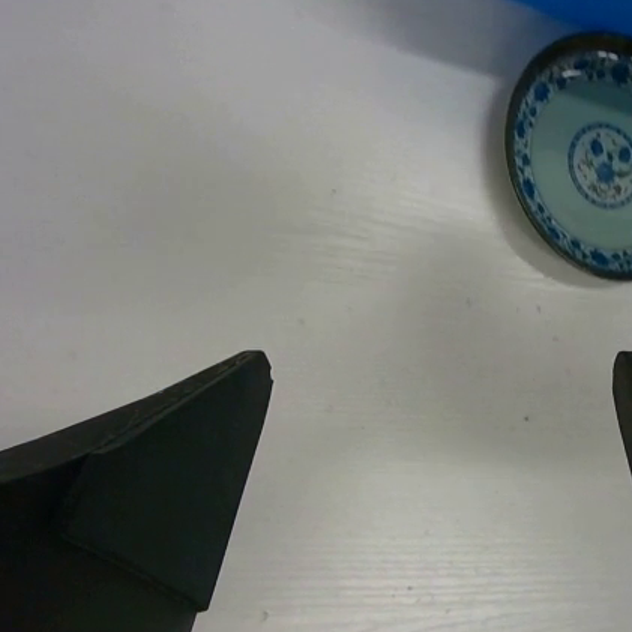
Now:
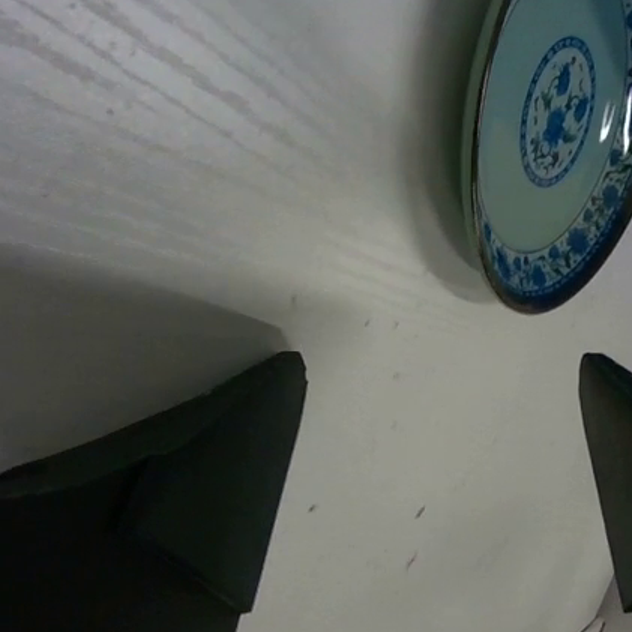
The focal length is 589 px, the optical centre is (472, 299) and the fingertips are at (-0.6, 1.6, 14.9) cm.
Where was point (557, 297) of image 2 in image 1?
out of view
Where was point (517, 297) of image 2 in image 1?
[617, 274]
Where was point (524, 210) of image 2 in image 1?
[607, 225]
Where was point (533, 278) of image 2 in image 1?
out of view
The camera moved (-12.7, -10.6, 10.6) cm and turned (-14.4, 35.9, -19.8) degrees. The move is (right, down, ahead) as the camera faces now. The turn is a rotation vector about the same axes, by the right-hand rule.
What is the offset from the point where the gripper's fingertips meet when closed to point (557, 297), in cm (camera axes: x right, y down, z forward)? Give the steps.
Match in image 1: out of view, so can't triangulate
Depth ≈ 23.8 cm
Right of the camera = (x - centre x) · depth / focal length = (557 - 472) · 23.8 / 589 = 3.4 cm
Down from the camera = (y - centre y) · depth / focal length = (297 - 299) · 23.8 / 589 = -0.1 cm
From the fingertips = (right, down, depth) - fingertips = (3.4, -0.1, 23.8) - (-0.6, 1.6, 14.9) = (4.0, -1.7, 8.9) cm
Would the fingertips close on that exact spot? no
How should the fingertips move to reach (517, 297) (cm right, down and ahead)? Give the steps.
Match in image 1: (617, 274)
Lens distortion: small
With the camera's turn undone = (617, 274) rotated by (14.4, -35.9, 19.8) degrees = (266, 101)
Parallax in x = 266 - 517 = -251 px
Pixels from centre = 266 - 472 = -206 px
Depth = (focal length · move right - pixels from centre · move ahead) / parallax = (589 · (-12.7) - (-206) · 10.6) / (-251) = (-7480.3 - (-2183.6)) / (-251) = -5296.7 / (-251) = 21.1 cm
Right of the camera = (x - centre x) · depth / focal length = (517 - 472) · 21.1 / 589 = 1.6 cm
Down from the camera = (y - centre y) · depth / focal length = (297 - 299) · 21.1 / 589 = -0.1 cm
From the fingertips = (right, down, depth) - fingertips = (1.6, -0.1, 21.1) - (-0.6, 1.6, 14.9) = (2.2, -1.7, 6.2) cm
Would the fingertips close on that exact spot? no
